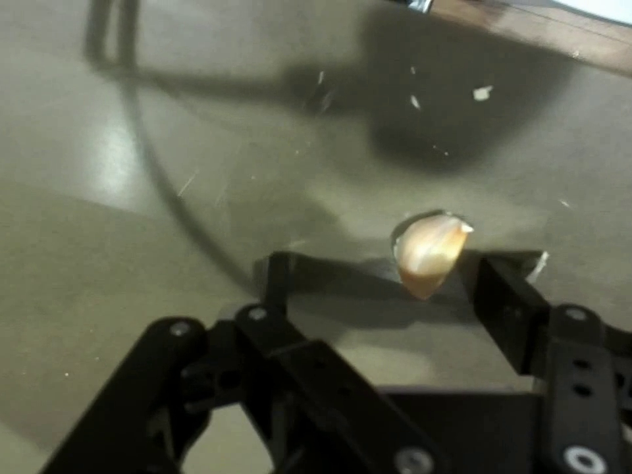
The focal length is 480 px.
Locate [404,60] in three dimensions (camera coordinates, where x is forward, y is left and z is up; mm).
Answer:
(139, -25, 50)

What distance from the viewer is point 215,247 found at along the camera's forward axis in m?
0.16

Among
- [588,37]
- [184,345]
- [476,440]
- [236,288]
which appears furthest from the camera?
[236,288]

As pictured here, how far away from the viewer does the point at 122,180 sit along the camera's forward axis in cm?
15.4

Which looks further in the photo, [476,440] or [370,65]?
[370,65]

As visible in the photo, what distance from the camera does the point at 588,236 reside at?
16.0 cm

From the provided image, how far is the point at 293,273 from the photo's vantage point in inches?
6.58

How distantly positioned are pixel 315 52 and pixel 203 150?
45mm

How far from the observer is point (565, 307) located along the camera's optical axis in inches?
5.08

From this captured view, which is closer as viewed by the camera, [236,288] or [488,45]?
[488,45]

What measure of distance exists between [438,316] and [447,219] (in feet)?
0.13

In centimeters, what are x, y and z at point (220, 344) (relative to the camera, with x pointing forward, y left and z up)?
(11.7, 2.3, -2.6)

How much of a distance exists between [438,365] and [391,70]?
108 mm

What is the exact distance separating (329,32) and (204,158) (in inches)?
2.09

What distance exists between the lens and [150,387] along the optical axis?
3.68 inches

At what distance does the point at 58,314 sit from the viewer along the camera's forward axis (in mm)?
176

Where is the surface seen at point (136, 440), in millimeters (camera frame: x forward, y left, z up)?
(81, 31, -35)

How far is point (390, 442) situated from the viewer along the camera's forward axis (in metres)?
0.07

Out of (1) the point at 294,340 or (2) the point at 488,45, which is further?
(2) the point at 488,45

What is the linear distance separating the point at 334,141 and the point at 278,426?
0.08 m

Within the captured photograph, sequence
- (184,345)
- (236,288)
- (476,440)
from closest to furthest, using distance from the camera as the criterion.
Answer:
(476,440), (184,345), (236,288)

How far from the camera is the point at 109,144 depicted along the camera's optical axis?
0.15 metres
